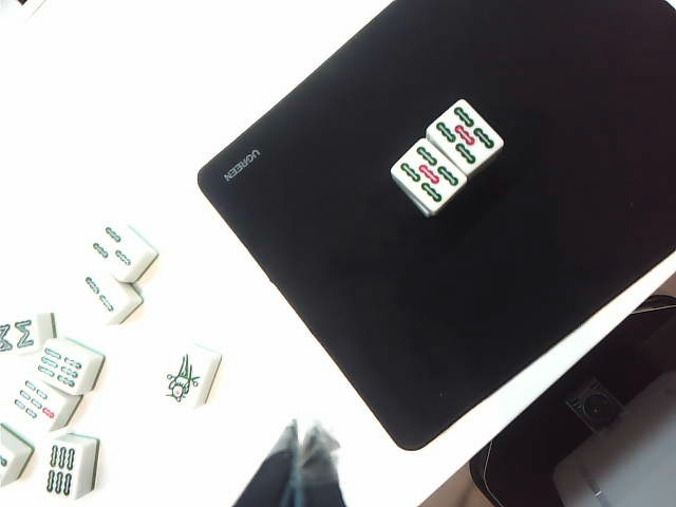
Give me the range from the camera to the white counter at (212, 85). Reply in plain English.
Measured from the camera, the white counter at (212, 85) is 414 mm away.
the camera and the point at (102, 19) less than 600 mm apart? (Y/N)
Y
Determine the distance from the white counter at (212, 85) to the point at (341, 345). Reply in plain English.
Measured in 3D, the distance from the white counter at (212, 85) to the point at (341, 345) is 247 mm.
In terms of depth, which comes first from the camera: the point at (138, 284) or the point at (538, 344)? Reply in plain English.
Of the point at (538, 344) and the point at (138, 284), the one nearer the lens is the point at (538, 344).
i need the depth for the point at (341, 345)
Reply in plain English.
The estimated depth of the point at (341, 345) from the camera is 372 mm.
Does the gap between the lens and the point at (204, 56) exceed 1000 mm? (Y/N)
N
Guess how far the point at (182, 363) is from the lens. Reply in plain English.
Looking through the camera, the point at (182, 363) is about 373 mm away.
What depth does the camera see the point at (436, 362) at? Reply in plain English.
Seen from the camera, the point at (436, 362) lies at a depth of 359 mm.
